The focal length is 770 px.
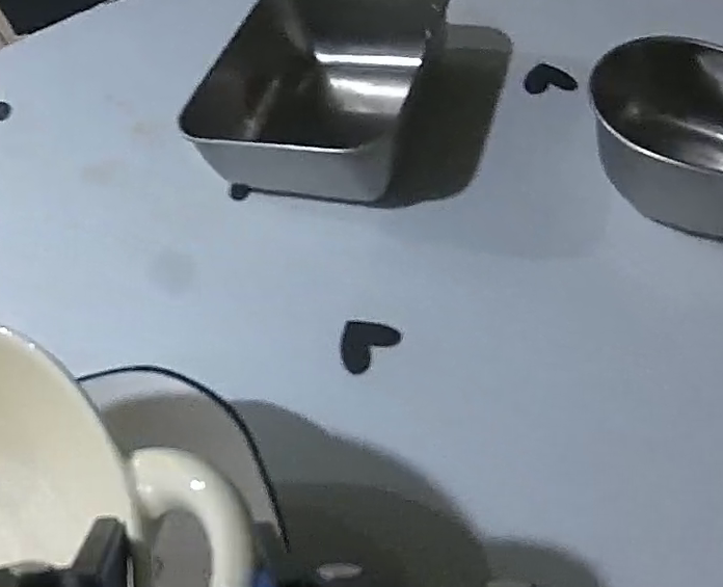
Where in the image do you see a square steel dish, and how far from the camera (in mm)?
[322,87], 409 mm

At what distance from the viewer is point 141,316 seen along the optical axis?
335 mm

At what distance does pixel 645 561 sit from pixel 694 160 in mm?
181

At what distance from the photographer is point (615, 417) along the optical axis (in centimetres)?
26.7

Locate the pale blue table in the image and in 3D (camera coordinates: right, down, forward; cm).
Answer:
(551, 383), at (7.1, 3.2, 27.9)

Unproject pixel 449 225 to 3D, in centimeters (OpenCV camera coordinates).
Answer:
(3.8, -2.9, 33.5)

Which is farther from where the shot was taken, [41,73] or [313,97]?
[41,73]

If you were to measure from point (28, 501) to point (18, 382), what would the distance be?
3.4 cm

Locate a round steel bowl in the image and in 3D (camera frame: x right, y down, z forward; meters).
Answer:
(722, 134), at (0.168, -0.074, 0.324)

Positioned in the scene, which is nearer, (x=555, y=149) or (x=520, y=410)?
(x=520, y=410)

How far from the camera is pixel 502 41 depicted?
40.8 centimetres

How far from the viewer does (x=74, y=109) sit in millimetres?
451

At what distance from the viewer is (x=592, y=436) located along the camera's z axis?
26.3 cm

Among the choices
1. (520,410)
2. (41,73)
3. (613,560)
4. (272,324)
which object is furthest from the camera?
(41,73)

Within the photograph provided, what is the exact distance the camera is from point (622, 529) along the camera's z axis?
241 mm

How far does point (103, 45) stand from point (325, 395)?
333mm

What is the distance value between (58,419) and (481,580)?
14.5cm

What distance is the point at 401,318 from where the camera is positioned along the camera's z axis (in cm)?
30.9

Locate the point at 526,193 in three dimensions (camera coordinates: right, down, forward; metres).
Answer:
(0.074, -0.044, 0.338)

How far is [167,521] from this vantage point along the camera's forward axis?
0.471ft
